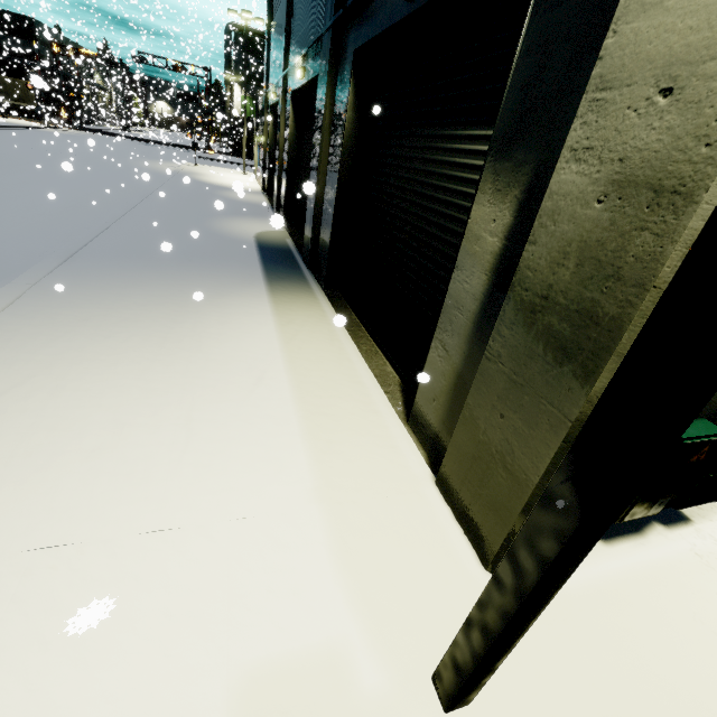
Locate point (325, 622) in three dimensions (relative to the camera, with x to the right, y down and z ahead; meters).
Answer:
(-0.22, 1.75, 2.37)

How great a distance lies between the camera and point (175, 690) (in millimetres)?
1974

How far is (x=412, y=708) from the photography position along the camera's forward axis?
2070 mm

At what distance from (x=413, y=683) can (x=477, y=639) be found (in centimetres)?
74

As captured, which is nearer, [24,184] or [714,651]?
[714,651]

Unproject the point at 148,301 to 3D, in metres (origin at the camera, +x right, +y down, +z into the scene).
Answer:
(-3.58, -0.96, 6.11)

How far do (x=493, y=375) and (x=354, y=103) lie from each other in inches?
259

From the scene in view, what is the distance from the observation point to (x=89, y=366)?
4.28 meters

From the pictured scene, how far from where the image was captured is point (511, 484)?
103 inches

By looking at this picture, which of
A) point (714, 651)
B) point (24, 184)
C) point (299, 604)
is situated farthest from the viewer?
point (24, 184)

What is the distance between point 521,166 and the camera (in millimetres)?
2789

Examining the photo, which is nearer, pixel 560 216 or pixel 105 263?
pixel 560 216

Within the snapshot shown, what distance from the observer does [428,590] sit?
8.78 feet

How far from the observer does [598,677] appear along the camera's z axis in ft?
7.77

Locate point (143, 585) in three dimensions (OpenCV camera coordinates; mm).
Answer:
(-1426, 1508, 2383)

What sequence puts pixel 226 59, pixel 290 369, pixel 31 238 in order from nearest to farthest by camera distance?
pixel 290 369, pixel 31 238, pixel 226 59

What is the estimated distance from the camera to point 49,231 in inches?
367

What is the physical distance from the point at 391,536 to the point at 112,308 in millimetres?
5457

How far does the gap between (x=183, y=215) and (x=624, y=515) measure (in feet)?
45.9

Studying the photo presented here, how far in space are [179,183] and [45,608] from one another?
21.4m

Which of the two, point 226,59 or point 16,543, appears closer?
point 16,543

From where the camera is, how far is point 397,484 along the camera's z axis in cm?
351

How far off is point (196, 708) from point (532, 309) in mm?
3060
